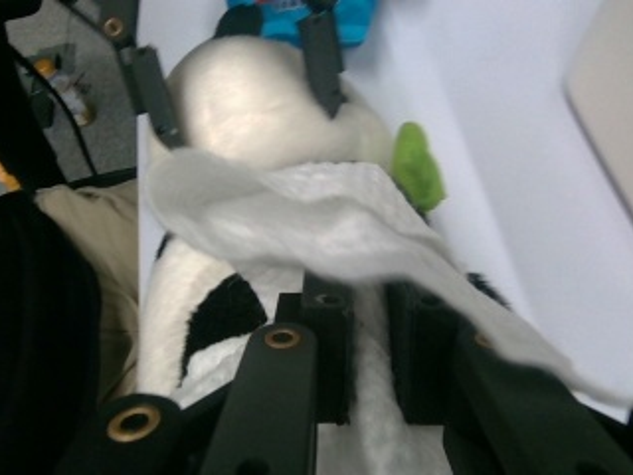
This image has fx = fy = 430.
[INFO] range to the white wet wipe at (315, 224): 0.10m.
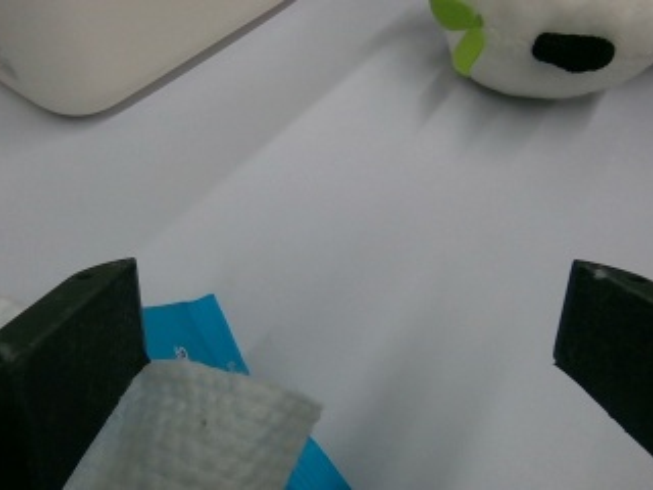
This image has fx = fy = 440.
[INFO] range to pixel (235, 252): 0.22m.
